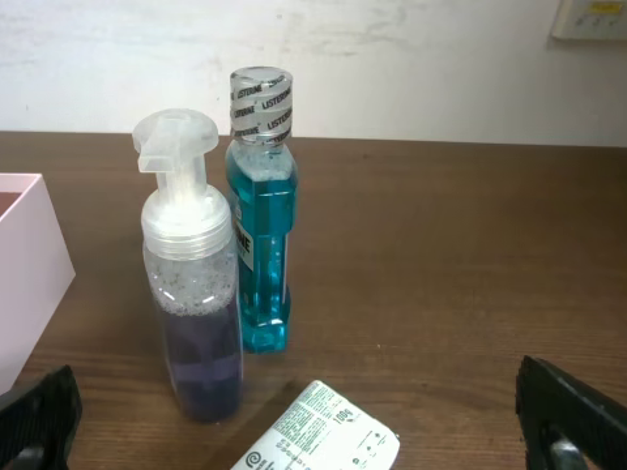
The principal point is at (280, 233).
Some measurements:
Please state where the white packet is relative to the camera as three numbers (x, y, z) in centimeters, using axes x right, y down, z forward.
2.1, 10.0, 20.7
